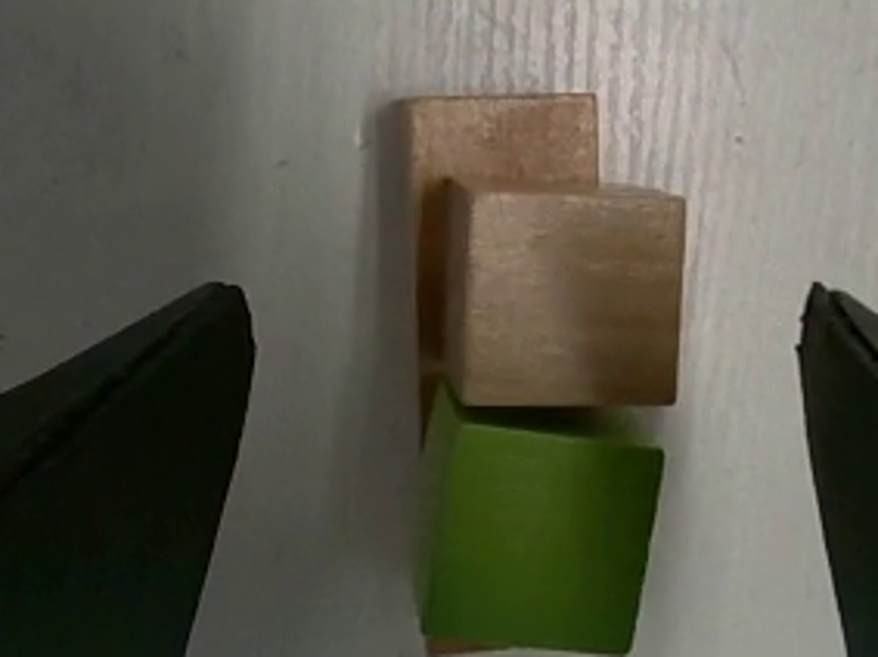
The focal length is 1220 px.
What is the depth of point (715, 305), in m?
0.191
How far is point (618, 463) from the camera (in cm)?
13.9
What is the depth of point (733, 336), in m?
0.192
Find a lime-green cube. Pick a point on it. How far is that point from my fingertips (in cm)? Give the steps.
Where the fingertips would meet: pixel (523, 318), depth ≈ 14.9 cm
Lime-green cube: pixel (535, 506), depth ≈ 13.7 cm
Ahead = object depth − fingertip depth = 13.7 − 14.9 = -1.2 cm
Right of the fingertips ≈ 0.2 cm
Down from the fingertips ≈ 2.0 cm
Distance = √(ahead² + right² + down²) = √((-1.2)² + 0.2² + 2.0²) = 2.3 cm
